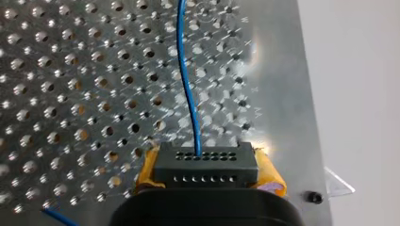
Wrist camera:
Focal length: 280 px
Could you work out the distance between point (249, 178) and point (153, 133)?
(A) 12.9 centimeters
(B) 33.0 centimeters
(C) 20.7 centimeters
A

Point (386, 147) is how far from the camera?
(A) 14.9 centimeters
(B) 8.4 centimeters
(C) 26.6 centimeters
C

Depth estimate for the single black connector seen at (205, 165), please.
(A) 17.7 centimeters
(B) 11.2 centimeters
B

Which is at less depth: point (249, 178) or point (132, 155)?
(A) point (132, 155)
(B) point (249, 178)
B

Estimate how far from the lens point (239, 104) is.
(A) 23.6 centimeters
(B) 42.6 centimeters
A

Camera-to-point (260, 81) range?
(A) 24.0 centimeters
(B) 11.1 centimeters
A

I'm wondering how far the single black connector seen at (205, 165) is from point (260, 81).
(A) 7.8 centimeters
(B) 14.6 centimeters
B

